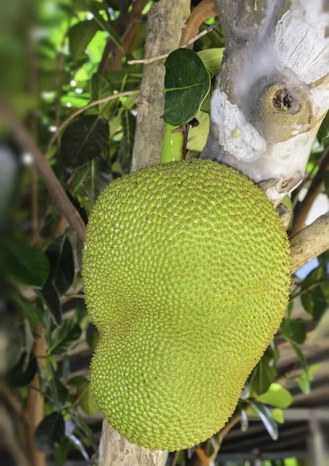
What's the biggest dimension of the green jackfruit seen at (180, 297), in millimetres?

Around 386 mm, longest side.

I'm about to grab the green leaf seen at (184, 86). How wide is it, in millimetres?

Probably around 62 mm.

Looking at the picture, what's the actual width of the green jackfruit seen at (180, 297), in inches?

Somewhere near 10.4 in.

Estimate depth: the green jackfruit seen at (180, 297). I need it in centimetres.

Around 101.9 cm.

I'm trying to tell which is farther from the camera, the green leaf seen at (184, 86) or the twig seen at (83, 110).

My answer is the twig.

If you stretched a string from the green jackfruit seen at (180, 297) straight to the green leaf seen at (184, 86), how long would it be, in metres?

~0.301 m

